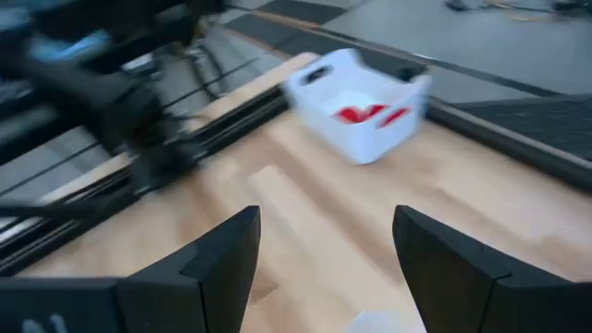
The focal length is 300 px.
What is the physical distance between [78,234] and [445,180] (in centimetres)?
55.8

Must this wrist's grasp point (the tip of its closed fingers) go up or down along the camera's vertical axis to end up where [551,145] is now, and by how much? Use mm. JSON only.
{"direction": "up", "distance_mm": 46}

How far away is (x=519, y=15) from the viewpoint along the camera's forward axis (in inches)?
92.03

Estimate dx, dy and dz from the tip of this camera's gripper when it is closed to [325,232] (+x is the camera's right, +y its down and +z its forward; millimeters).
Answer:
(20, 60, 258)

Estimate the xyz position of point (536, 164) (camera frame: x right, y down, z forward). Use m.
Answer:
(0.284, -0.005, 0.355)

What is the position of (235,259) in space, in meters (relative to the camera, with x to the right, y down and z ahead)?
(-0.017, 0.023, 0.076)

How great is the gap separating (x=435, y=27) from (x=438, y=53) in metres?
0.463

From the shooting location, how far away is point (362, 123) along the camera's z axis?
0.374 metres

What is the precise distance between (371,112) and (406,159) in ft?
0.338

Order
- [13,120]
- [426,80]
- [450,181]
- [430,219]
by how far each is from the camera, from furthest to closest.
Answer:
[13,120], [426,80], [450,181], [430,219]

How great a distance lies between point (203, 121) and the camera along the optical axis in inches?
23.69

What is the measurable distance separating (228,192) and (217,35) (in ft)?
12.251

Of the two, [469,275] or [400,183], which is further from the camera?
[400,183]

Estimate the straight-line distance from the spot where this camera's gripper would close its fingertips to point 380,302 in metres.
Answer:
0.229

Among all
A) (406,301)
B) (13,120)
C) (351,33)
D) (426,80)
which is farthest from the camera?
(351,33)

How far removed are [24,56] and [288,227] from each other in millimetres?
491

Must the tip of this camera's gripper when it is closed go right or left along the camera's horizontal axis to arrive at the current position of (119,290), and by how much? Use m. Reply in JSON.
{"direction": "left", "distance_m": 0.033}

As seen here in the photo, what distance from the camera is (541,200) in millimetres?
324

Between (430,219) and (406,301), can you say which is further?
(406,301)

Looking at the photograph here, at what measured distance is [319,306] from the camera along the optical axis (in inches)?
12.08

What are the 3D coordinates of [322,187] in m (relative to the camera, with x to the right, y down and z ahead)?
(0.031, 0.026, 0.420)

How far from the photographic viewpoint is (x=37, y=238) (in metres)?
0.474

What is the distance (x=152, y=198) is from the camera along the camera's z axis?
496mm

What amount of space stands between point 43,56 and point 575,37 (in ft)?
9.091

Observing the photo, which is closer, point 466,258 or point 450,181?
point 466,258

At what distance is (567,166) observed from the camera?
333 millimetres

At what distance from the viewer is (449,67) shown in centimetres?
208.3
